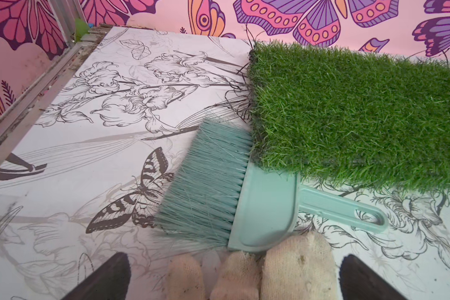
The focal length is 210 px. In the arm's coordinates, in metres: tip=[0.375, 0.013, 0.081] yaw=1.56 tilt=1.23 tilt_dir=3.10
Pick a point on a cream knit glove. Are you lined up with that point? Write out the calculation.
Cream knit glove: pixel (234, 297)
Going straight down, the gripper lands at: (228, 293)
Gap right in the image: about 0.004 m
Gap up in the image: about -0.002 m
Image right, in the arm's axes = (cos(yaw), sin(yaw)) = (cos(1.56), sin(1.56)) = (0.011, 1.000)
Image up, in the arm's axes = (-sin(yaw), cos(yaw)) = (-1.000, 0.011)
Move = gap right * image right + gap up * image up = 0.004 * (0.011, 1.000) + (-0.002) * (-1.000, 0.011) = (0.002, 0.004) m
Target = tip + move = (0.375, 0.013) + (0.002, 0.004) = (0.377, 0.017) m
Length of the move = sqrt(0.002^2 + 0.004^2) = 0.004 m
Lined up (within 0.02 m)? 0.004 < 0.02, so yes
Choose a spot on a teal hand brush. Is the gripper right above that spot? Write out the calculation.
Teal hand brush: pixel (232, 204)
Going straight down, the gripper lands at: (228, 293)
Gap right in the image: about 0.002 m
Gap up in the image: about 0.063 m
Image right, in the arm's axes = (cos(yaw), sin(yaw)) = (cos(1.56), sin(1.56)) = (0.011, 1.000)
Image up, in the arm's axes = (-sin(yaw), cos(yaw)) = (-1.000, 0.011)
Move = gap right * image right + gap up * image up = 0.002 * (0.011, 1.000) + 0.063 * (-1.000, 0.011) = (-0.063, 0.003) m
Target = tip + move = (0.375, 0.013) + (-0.063, 0.003) = (0.312, 0.016) m
Length of the move = sqrt((-0.063)^2 + 0.003^2) = 0.063 m
Lined up (within 0.02 m)? 0.063 >= 0.02, so no
